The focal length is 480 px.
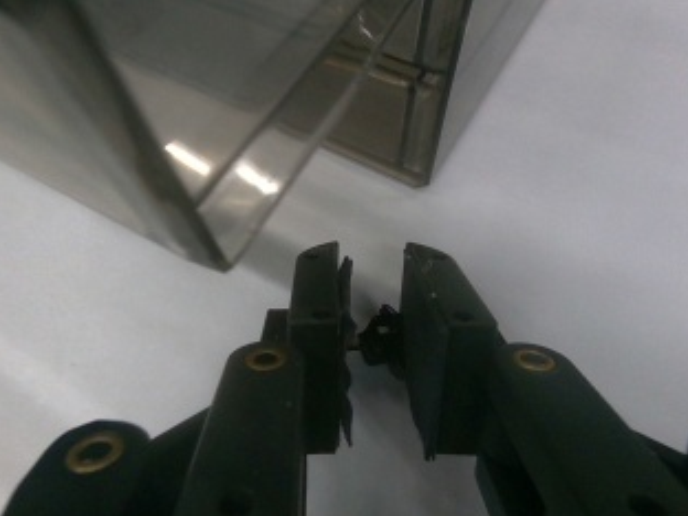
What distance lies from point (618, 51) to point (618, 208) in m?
0.065

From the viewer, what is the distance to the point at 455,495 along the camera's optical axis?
9.9cm

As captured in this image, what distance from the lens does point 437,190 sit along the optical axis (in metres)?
0.136

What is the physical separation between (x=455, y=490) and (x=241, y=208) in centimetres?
8.7

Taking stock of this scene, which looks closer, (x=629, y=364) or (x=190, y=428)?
(x=190, y=428)

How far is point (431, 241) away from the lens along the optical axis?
0.128 meters

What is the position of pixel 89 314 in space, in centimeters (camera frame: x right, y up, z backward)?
(-6.4, -1.4, -11.8)

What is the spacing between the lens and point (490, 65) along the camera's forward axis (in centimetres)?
13.7

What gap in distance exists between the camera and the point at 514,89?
0.509ft

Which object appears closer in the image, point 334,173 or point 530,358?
point 530,358

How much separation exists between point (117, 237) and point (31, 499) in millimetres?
93

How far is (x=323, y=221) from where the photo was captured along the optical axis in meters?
0.131

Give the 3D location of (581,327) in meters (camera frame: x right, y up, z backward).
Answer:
(0.056, -0.017, -0.116)

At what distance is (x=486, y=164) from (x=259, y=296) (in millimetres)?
75

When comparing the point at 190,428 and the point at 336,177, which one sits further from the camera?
the point at 336,177

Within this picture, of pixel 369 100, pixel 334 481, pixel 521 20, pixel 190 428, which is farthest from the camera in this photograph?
pixel 521 20

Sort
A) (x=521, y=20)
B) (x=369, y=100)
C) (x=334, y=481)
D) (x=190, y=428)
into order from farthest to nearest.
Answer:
(x=521, y=20), (x=369, y=100), (x=334, y=481), (x=190, y=428)

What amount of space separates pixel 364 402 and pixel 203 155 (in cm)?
8.6

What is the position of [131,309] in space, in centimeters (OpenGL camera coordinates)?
(-5.4, -1.3, -11.8)

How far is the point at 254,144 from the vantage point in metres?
0.144

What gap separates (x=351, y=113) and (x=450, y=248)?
45mm

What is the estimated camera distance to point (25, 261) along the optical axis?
0.410 feet

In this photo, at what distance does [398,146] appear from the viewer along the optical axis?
0.128 metres
